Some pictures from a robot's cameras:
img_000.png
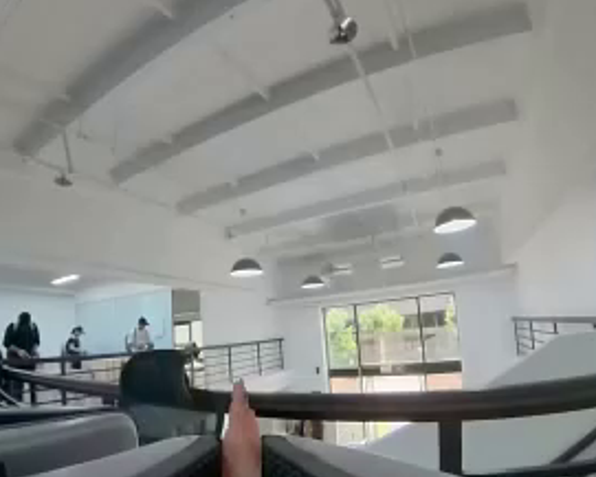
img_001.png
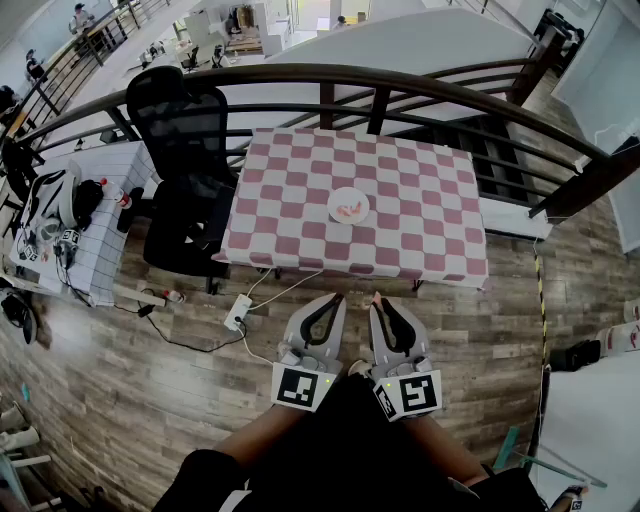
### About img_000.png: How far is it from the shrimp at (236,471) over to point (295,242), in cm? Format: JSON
{"result_cm": 624}

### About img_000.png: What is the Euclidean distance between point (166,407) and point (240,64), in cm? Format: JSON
{"result_cm": 296}

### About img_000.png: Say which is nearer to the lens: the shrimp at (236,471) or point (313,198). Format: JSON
{"result": "shrimp at (236,471)"}

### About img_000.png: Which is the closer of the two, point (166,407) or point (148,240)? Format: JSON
{"result": "point (166,407)"}

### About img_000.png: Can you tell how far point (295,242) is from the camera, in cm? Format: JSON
{"result_cm": 633}

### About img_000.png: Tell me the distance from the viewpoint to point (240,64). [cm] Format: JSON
{"result_cm": 293}

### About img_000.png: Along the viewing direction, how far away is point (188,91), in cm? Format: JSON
{"result_cm": 314}

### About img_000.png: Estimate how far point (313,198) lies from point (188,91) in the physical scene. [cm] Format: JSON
{"result_cm": 313}

